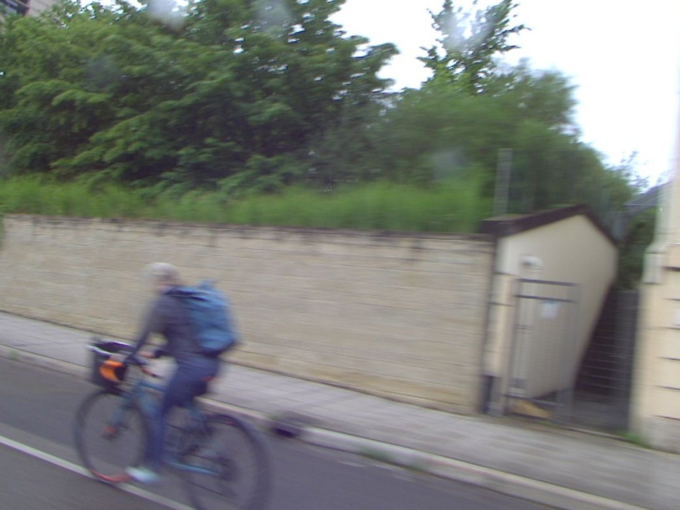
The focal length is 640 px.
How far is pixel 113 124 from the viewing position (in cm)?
1719

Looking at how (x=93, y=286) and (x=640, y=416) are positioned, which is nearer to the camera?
(x=640, y=416)

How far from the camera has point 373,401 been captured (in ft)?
31.4

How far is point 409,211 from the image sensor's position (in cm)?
1078

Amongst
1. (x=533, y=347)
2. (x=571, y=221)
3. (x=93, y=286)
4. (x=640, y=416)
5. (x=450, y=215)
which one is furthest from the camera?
(x=571, y=221)

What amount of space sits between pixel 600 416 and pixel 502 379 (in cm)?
266

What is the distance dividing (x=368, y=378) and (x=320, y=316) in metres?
1.31

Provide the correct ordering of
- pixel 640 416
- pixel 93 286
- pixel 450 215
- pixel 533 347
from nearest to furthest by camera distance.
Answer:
pixel 640 416 → pixel 450 215 → pixel 533 347 → pixel 93 286

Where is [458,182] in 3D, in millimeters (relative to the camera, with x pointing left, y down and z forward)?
(-2098, -1238, 11668)

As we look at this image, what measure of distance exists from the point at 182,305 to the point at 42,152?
53.1ft

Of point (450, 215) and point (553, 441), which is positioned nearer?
point (553, 441)

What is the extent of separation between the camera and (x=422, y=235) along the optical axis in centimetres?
1019

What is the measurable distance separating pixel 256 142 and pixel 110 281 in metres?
6.04

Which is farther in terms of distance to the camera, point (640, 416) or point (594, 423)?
point (594, 423)

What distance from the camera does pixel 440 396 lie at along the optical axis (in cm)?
964

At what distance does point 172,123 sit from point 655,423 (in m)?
12.2

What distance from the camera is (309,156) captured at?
1509cm

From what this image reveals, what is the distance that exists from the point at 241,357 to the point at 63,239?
11.3m

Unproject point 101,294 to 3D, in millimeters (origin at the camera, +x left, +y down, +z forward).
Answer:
(5025, 782, 13019)

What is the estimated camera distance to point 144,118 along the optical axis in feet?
53.9

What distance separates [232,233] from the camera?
38.7 feet

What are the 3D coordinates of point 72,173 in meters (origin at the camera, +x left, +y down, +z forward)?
(7.58, -2.22, 17.65)

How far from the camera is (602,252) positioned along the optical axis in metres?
17.4
